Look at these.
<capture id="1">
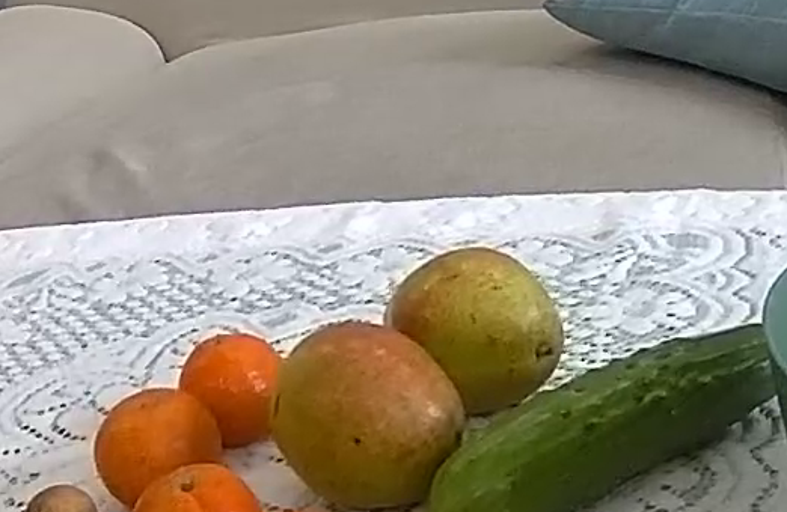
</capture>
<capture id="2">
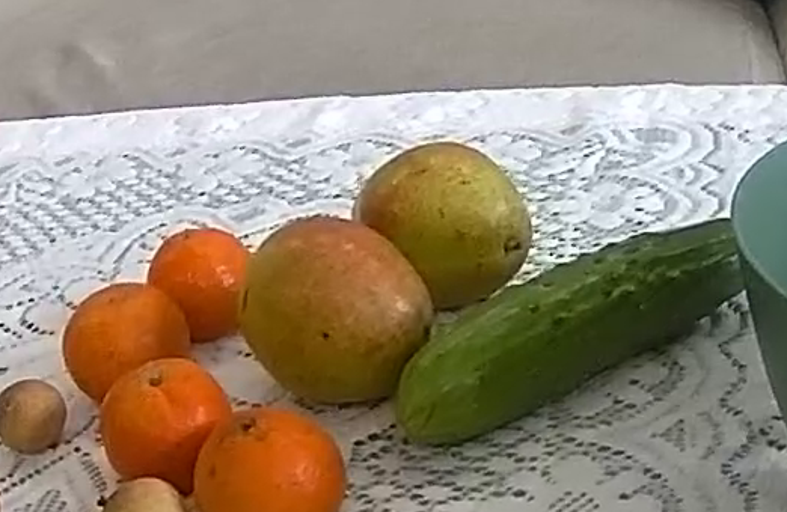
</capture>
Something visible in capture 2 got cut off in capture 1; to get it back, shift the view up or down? down
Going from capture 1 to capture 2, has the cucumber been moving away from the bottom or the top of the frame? the bottom
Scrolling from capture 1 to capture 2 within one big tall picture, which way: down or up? down
